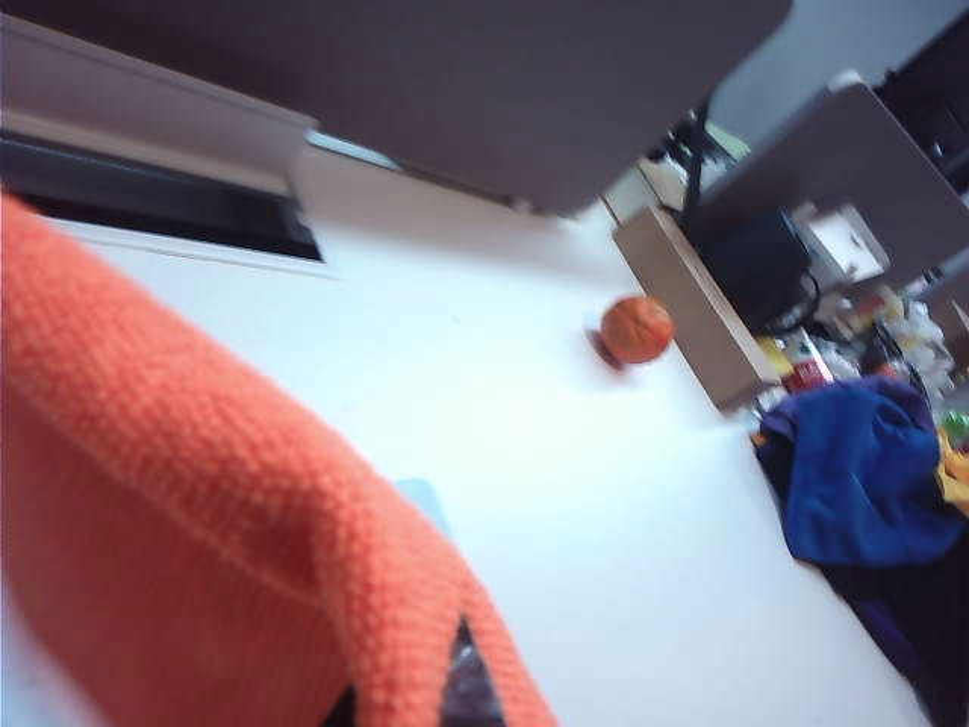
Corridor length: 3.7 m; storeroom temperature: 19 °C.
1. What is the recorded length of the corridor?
3.7 m
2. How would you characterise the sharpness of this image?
The image is noticeably blurry, with soft edges throughout.
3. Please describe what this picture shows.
The picture shows a tilted view of a white desk with a round orange object resting on it, a large orange-red fabric in the foreground, grey panels above, and a blue cloth among cluttered items on the right.
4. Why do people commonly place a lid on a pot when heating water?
A lid retains heat, so the water comes to the boil more quickly.
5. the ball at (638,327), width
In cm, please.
I'd put it at 7.6 cm.
